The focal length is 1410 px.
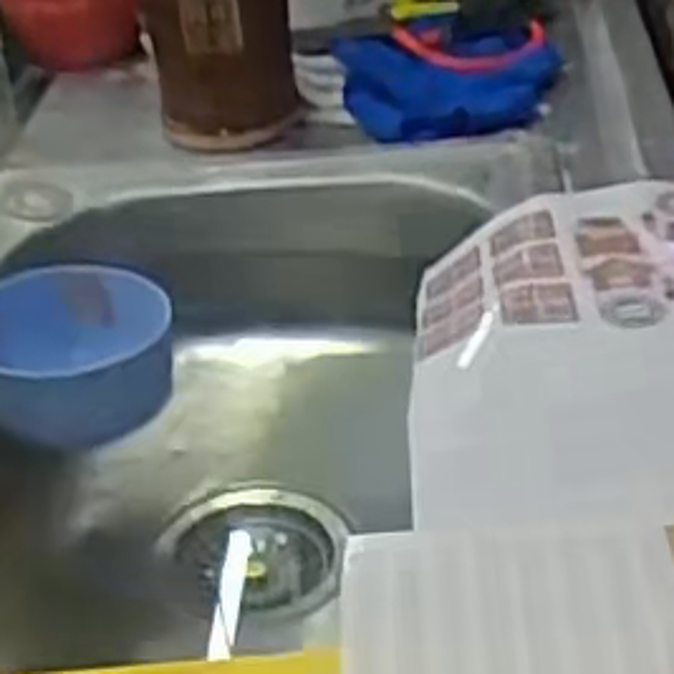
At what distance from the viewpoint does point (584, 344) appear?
65.1 cm

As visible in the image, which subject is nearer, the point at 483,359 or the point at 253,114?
the point at 483,359

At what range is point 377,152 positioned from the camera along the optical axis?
2.875 feet

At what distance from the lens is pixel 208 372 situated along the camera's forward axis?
2.695ft

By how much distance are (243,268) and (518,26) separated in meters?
0.291

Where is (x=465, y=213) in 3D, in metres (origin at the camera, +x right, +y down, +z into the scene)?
(0.075, -0.071, 0.834)

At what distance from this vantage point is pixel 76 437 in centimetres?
74.0

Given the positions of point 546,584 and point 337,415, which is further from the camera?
point 337,415

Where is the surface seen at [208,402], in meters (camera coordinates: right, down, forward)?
(-0.072, 0.037, 0.796)

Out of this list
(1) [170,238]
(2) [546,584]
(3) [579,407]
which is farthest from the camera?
(1) [170,238]

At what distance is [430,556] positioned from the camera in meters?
0.530

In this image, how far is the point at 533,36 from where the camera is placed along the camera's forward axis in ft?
3.371

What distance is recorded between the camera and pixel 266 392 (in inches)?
30.99

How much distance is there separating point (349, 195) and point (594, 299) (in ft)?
0.736

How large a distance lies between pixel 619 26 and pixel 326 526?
0.560 meters

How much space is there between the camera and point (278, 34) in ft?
3.056

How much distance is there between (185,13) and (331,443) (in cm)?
29.7

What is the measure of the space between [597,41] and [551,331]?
0.483 metres

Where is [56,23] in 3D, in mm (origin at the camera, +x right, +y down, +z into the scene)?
(-199, -221, 1036)

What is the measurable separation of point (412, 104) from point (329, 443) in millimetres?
279

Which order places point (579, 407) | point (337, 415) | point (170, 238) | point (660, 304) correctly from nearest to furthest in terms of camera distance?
point (579, 407) < point (660, 304) < point (337, 415) < point (170, 238)

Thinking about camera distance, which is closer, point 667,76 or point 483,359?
point 483,359

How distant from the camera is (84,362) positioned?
2.459ft
